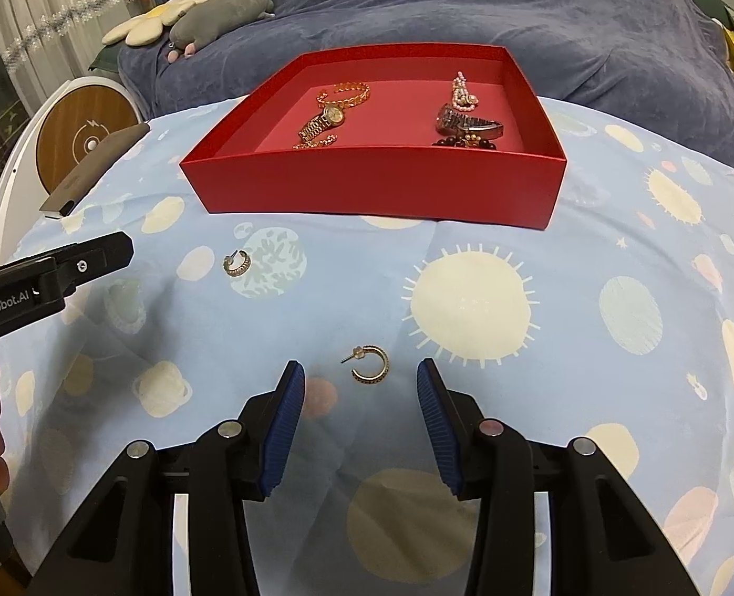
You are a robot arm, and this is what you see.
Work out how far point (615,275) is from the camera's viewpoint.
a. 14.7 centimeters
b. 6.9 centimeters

a

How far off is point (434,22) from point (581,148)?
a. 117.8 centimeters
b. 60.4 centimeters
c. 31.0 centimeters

b

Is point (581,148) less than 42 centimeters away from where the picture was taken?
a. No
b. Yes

b

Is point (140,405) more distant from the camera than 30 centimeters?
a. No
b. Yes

a

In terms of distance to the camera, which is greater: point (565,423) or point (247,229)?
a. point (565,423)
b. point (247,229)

b

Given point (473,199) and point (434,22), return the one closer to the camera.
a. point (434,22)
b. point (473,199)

b

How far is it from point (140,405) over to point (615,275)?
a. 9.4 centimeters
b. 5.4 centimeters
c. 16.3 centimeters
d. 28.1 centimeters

d

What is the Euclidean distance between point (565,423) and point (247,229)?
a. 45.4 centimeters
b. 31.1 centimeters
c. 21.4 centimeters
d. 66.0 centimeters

c

